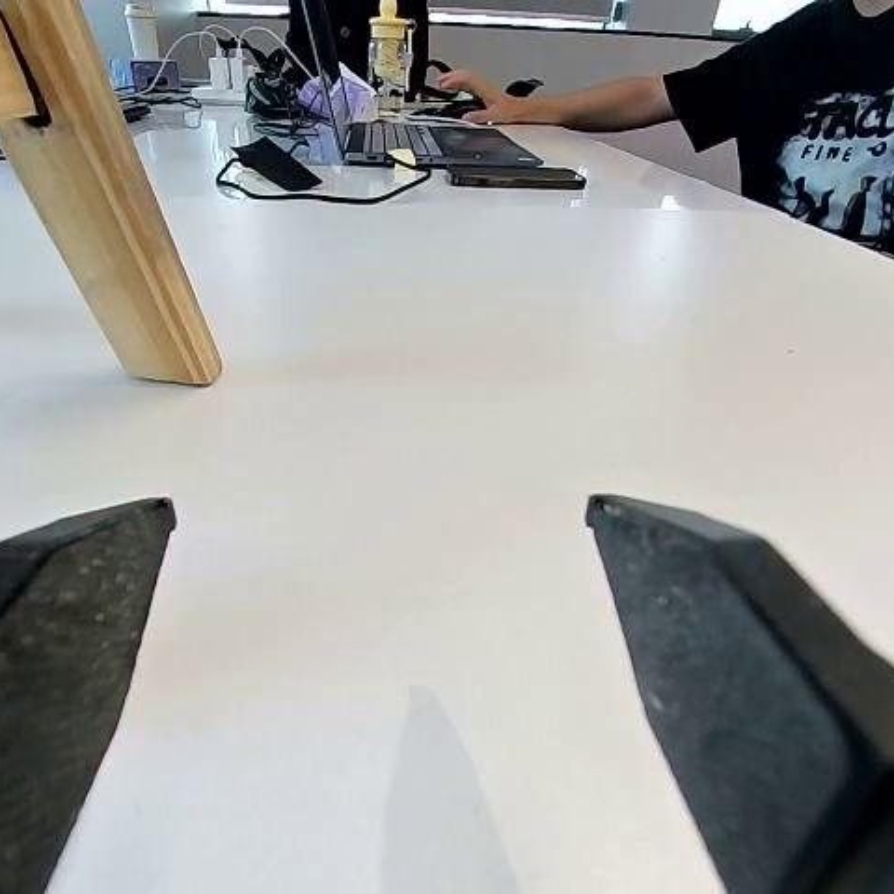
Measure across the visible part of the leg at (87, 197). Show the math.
Actual span ≈ 4.1 cm
Endpoints: (41, 216), (145, 175)
Span in pixels = √((145 − 41)² + (216 − 175)²) = 112 px
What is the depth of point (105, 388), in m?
0.227
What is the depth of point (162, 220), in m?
0.211
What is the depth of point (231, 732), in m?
0.120
